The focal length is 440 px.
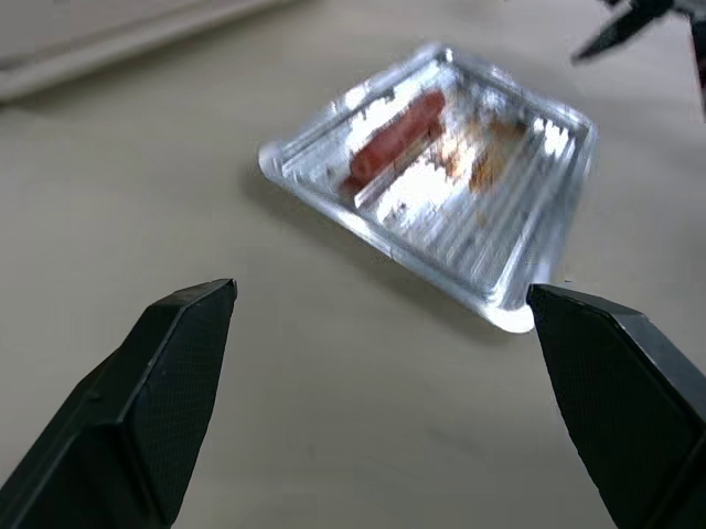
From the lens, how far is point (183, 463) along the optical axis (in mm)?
71

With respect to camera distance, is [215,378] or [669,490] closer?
[669,490]

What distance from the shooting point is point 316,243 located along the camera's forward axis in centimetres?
16.9

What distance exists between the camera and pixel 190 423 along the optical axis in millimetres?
73

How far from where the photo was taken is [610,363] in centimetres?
7.0

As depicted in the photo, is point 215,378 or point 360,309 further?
point 360,309

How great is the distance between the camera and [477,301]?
0.559 ft

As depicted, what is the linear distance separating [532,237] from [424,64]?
15.1cm

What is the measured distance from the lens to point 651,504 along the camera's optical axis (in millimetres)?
60

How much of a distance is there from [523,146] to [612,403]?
0.728 feet

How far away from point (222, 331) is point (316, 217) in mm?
96

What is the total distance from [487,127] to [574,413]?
219 mm

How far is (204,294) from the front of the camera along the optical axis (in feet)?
0.268

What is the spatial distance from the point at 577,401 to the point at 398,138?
0.583 ft

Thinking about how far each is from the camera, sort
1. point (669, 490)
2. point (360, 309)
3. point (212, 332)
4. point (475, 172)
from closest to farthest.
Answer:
1. point (669, 490)
2. point (212, 332)
3. point (360, 309)
4. point (475, 172)

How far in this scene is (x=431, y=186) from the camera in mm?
217

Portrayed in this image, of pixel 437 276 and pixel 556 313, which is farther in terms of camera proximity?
pixel 437 276

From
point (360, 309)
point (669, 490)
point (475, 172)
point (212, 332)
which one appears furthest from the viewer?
point (475, 172)

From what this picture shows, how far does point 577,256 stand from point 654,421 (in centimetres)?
15.3

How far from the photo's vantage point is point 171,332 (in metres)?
0.068

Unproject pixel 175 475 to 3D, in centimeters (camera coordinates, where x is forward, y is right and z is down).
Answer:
(6.8, -2.8, 3.3)

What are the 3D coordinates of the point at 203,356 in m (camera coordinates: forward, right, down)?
(0.080, -0.027, 0.017)

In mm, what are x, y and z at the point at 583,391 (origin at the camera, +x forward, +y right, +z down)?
(77, 41, 23)
